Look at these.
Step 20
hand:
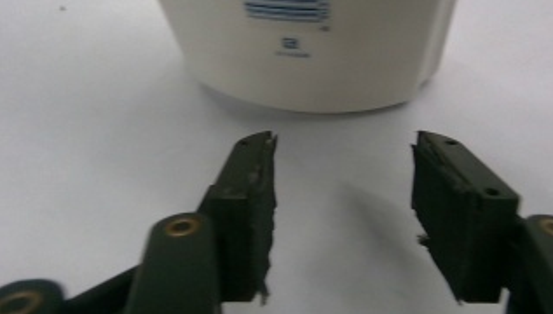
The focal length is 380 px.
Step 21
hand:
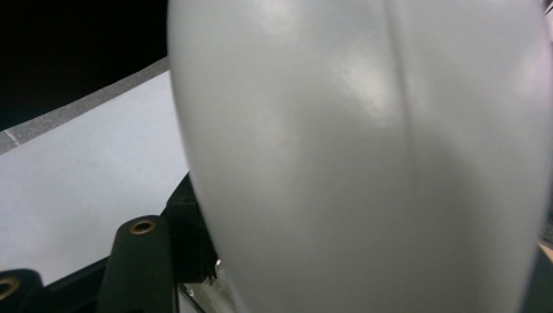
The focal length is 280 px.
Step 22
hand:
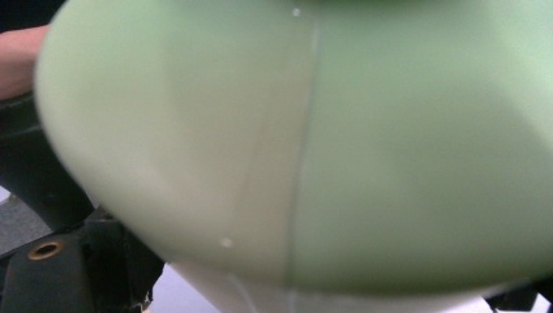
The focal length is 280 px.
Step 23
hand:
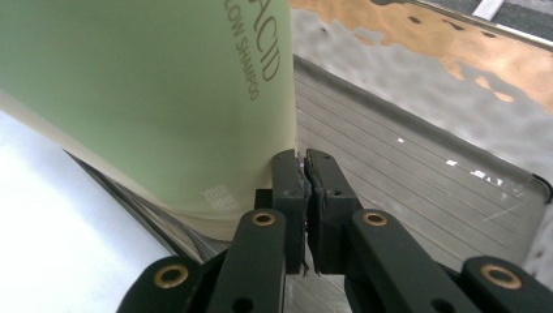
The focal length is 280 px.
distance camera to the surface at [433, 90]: 0.165m
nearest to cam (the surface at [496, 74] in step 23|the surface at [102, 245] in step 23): the surface at [496, 74] in step 23
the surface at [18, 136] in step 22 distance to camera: 0.273m
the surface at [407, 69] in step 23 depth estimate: 0.166m
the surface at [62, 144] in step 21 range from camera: 0.339m
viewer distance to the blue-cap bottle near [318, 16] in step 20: 0.096m
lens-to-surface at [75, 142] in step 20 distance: 0.154m
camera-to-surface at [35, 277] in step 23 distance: 0.169m
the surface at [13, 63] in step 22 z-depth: 0.248m
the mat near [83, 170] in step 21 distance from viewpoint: 0.317m
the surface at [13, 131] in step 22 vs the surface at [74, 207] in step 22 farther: the surface at [74, 207] in step 22
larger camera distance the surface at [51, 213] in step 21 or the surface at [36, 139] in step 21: the surface at [36, 139] in step 21
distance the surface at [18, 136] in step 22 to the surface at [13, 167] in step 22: 0.050m
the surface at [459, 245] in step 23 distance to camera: 0.153m
